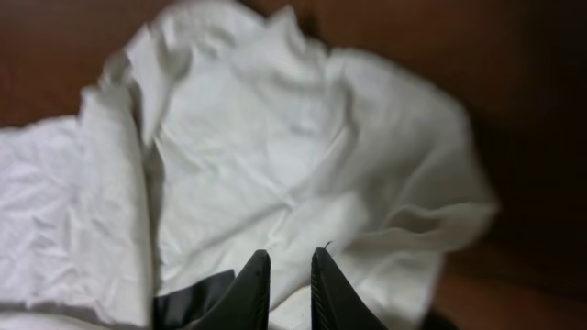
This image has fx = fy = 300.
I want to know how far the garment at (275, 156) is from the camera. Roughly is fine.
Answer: 17 cm
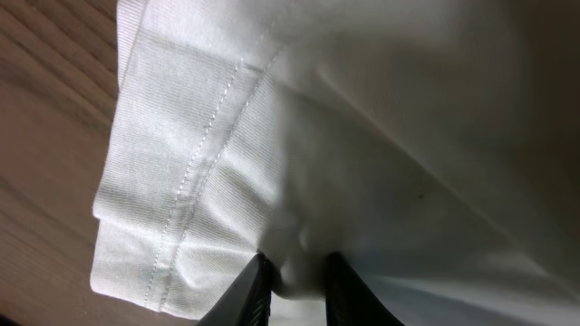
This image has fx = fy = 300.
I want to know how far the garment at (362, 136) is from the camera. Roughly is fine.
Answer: 8 cm
